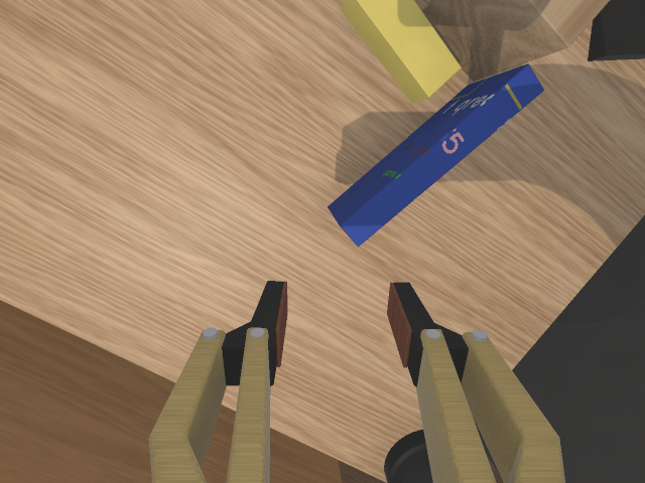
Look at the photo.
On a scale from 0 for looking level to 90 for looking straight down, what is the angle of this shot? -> 74°
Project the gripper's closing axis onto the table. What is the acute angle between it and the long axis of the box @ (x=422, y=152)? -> 42°
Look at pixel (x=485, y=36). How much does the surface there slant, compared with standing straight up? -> 0°
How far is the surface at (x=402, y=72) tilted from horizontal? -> 90°
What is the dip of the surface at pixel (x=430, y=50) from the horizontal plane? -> 0°
